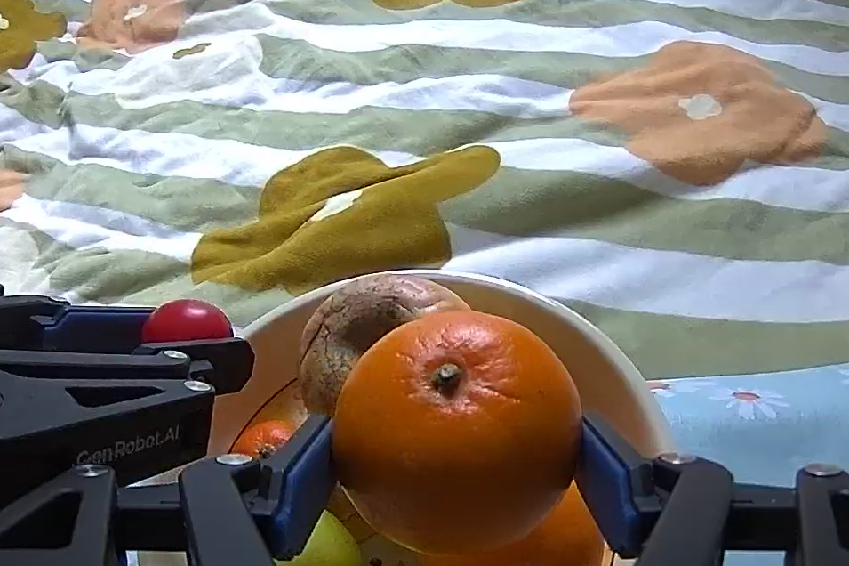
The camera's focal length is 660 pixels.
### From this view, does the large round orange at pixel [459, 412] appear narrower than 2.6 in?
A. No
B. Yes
B.

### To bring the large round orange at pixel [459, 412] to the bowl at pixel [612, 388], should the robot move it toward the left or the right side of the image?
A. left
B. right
B.

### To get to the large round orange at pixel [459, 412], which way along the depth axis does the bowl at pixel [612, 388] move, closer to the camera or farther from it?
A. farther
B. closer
B.

